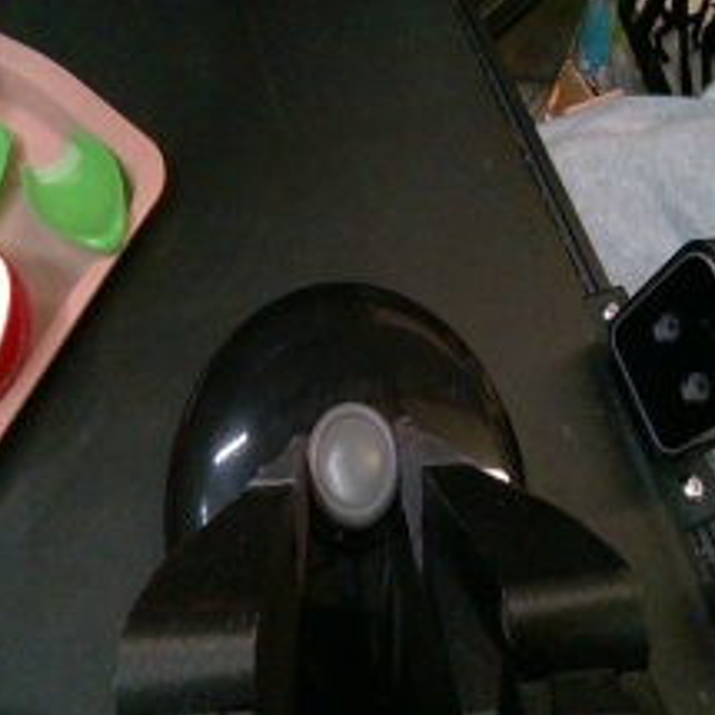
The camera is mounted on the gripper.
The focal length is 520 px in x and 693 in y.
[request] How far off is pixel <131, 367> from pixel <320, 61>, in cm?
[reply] Straight line: 14.3cm.
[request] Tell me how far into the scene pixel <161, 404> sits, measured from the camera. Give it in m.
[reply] About 0.188m.
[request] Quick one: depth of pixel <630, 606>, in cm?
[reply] Roughly 7.2cm from the viewpoint.
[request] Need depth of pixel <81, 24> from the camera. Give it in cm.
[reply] Somewhere near 24.8cm.
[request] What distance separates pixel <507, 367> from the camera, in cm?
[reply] 20.6cm.
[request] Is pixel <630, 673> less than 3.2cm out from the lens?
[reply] no
